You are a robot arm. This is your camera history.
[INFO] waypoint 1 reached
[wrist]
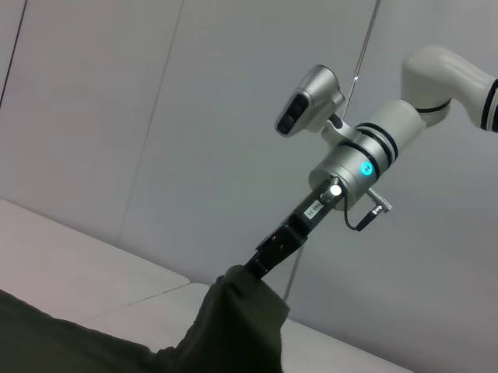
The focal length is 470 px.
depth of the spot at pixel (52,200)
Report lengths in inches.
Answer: About 39.8 inches
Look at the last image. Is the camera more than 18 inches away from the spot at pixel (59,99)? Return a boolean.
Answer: True
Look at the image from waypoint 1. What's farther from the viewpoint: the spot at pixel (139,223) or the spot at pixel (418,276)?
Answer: The spot at pixel (139,223)
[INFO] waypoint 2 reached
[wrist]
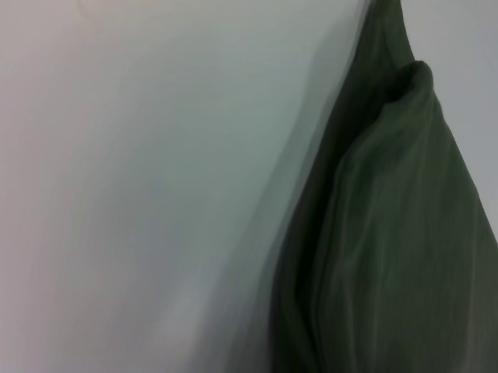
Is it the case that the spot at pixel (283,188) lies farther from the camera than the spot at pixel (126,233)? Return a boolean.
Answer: True
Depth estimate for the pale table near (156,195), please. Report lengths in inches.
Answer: About 5.7 inches
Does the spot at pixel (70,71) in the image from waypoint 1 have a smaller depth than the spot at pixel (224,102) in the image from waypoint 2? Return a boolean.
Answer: False
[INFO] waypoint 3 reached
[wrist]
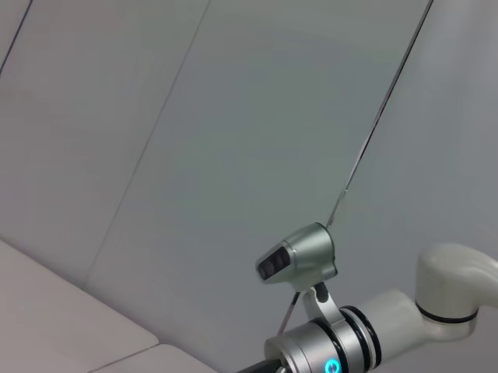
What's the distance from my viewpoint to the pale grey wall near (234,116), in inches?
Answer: About 32.7 inches
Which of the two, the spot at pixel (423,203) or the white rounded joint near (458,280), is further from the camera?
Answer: The spot at pixel (423,203)
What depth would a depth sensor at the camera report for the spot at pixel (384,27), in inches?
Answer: About 30.6 inches
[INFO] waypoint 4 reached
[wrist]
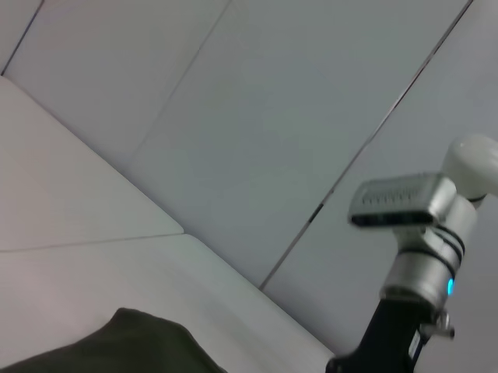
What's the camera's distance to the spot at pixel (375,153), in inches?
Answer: About 32.0 inches
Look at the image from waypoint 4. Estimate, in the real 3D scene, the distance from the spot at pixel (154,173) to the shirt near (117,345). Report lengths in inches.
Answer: About 21.8 inches
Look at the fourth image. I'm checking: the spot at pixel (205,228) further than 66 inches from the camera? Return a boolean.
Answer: False
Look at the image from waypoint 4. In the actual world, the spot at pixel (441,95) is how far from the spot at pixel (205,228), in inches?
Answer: About 18.6 inches
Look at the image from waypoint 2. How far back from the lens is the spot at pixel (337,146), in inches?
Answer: About 8.6 inches
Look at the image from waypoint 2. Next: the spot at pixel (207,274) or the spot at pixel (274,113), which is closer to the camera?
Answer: The spot at pixel (207,274)
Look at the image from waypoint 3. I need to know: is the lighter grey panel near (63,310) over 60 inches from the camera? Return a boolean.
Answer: False
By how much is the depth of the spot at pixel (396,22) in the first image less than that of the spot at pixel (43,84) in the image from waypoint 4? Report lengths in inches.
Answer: 8.6 inches
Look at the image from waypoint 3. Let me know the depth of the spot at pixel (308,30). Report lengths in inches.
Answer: About 31.9 inches
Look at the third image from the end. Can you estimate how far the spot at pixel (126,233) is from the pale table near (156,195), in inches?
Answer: About 0.6 inches
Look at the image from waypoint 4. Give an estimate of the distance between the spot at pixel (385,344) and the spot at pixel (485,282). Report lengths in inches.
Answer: About 16.6 inches
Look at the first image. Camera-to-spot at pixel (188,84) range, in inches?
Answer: About 36.1 inches
